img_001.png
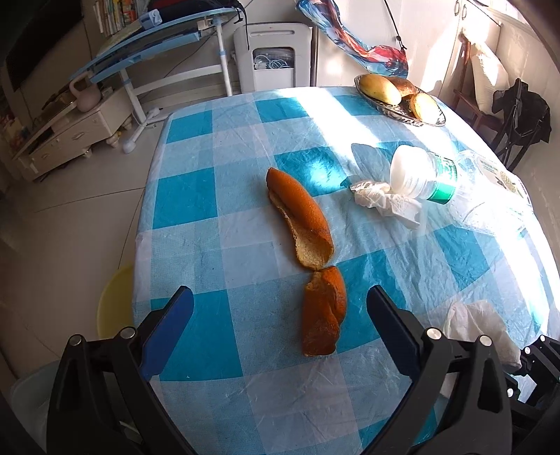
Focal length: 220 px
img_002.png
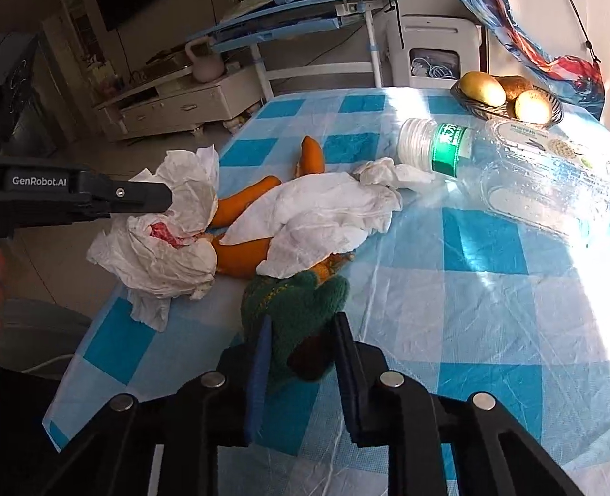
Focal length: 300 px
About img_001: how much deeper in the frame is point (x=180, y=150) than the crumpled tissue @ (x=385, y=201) Approx. 5.8 cm
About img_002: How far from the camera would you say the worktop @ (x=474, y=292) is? Approx. 14.4 cm
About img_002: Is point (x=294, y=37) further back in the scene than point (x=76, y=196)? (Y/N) Y
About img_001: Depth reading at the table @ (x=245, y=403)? Approx. 9.0 cm
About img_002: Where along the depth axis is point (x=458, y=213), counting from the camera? Approx. 18.7 cm
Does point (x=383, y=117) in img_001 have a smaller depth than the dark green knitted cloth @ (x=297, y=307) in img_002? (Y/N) N
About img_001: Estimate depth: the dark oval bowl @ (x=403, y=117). Approx. 21.9 cm
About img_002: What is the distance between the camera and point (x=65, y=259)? Approx. 109.0 cm
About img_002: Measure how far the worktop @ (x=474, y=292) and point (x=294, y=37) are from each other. Approx. 155.8 cm
